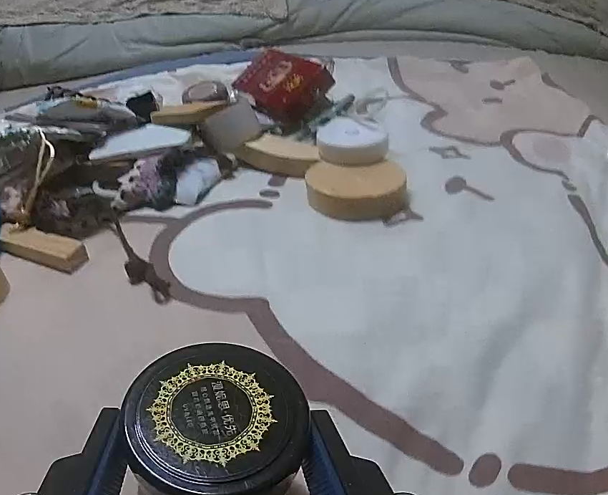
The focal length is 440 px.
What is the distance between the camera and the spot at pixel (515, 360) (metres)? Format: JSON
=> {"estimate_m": 0.177}
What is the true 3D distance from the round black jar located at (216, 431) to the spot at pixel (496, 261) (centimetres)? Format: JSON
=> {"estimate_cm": 19.0}
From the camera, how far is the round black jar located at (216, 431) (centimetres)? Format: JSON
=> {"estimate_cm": 9.5}
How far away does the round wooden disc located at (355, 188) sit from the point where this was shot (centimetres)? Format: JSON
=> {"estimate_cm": 27.1}
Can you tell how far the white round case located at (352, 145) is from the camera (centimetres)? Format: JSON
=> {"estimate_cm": 29.3}
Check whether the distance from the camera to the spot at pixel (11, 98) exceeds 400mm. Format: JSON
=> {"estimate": true}
